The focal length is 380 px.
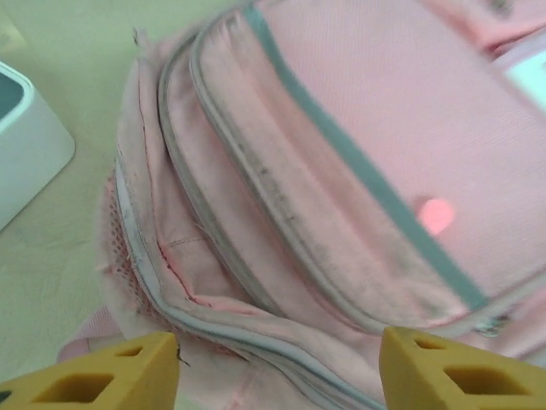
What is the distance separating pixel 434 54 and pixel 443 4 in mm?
50

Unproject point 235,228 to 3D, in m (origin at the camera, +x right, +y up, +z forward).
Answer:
(-0.019, -0.011, 0.186)

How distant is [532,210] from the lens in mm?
181

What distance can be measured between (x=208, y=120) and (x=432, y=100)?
0.417 ft

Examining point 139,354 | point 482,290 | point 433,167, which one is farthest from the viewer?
point 433,167

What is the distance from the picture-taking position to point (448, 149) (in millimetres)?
199

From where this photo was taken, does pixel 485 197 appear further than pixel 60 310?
No

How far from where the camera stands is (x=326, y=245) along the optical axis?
0.171 meters

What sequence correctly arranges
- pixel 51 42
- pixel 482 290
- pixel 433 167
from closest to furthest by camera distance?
pixel 482 290 → pixel 433 167 → pixel 51 42

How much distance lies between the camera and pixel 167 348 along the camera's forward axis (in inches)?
3.45

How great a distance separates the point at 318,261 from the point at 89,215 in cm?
16.7

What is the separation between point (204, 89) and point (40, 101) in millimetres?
99

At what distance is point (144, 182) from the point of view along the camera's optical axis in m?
0.196

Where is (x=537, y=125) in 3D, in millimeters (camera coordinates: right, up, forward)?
(147, 44, 206)

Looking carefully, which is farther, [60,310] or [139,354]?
[60,310]

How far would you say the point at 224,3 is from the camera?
0.339 meters

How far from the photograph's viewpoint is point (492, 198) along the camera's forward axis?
0.185m

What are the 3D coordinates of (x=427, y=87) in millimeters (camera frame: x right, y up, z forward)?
(89, 68, 216)

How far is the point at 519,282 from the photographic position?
164 mm

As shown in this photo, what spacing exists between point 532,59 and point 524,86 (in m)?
0.025

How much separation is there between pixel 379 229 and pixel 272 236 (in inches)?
2.01

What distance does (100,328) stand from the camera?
222mm

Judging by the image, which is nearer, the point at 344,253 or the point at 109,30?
the point at 344,253
